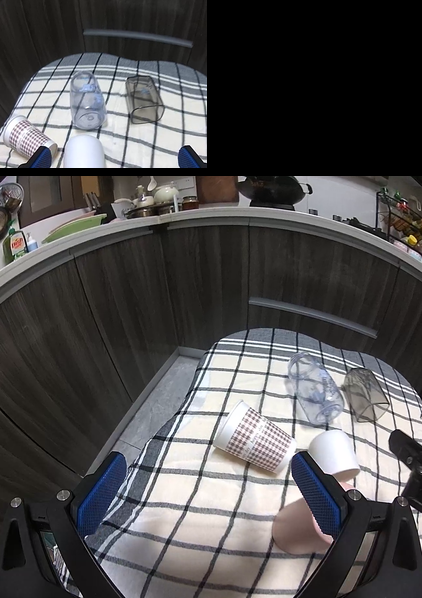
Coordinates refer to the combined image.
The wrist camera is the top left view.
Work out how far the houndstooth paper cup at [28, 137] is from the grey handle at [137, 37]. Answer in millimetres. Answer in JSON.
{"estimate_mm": 686}

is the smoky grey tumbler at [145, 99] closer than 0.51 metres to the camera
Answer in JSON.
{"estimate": true}

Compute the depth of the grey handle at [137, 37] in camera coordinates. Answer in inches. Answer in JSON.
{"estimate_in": 29.5}

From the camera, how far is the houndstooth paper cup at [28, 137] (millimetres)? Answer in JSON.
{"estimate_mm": 227}

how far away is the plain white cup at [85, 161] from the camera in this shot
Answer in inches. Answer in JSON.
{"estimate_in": 7.4}

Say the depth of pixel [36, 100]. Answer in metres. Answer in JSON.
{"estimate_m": 0.369}

